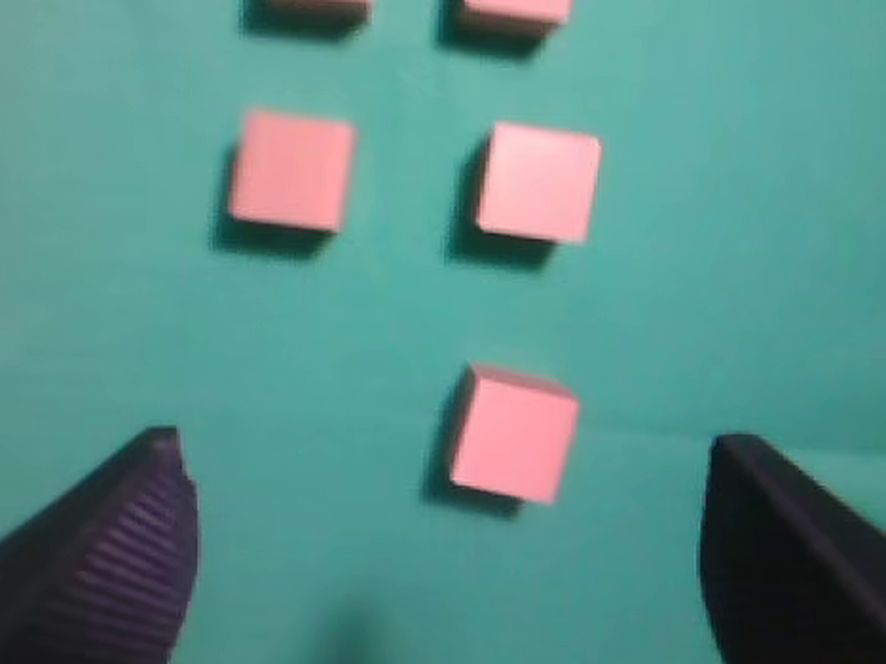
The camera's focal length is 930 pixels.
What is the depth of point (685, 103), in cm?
30.3
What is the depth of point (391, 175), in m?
0.293
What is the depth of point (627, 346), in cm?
29.8
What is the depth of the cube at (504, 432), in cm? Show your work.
True span ≈ 3.1 cm
Edges: (464, 423), (569, 447)
Span in the image = √((569 - 464)² + (447 - 423)²) = 108 px
Distance from the camera = focal length · true span / span in the image = 930 · 3.1 / 108 = 26.7 cm
